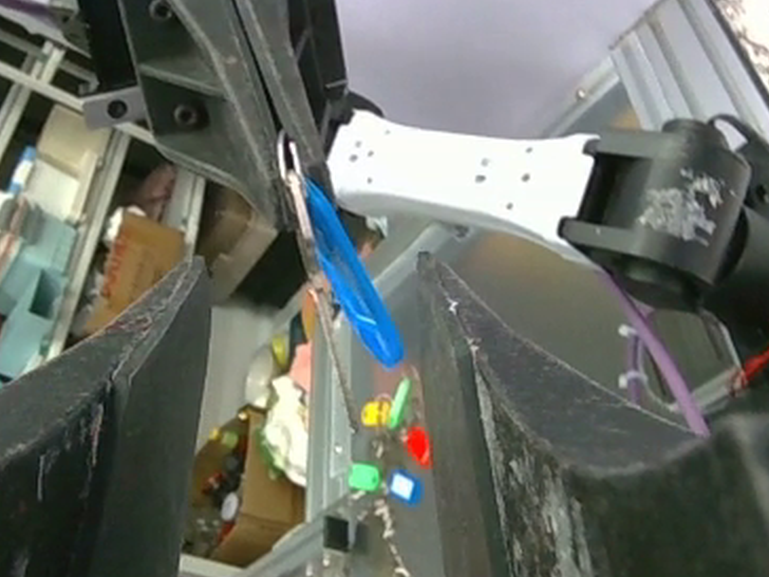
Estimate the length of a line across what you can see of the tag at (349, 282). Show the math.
Actual size ≈ 4.2 cm
Opposite edges: (306, 198), (392, 366)
Size in pixels = sqrt((392 - 306)^2 + (366 - 198)^2) = 189 px
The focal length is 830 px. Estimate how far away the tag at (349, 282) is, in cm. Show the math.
Depth = focal length * actual size / size in pixels = 830 * 4.2 / 189 = 18.4 cm
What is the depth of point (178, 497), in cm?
11.8
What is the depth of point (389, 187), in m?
0.521
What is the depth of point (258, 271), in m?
2.949
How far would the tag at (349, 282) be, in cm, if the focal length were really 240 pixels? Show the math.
Depth = focal length * actual size / size in pixels = 240 * 4.2 / 189 = 5.3 cm
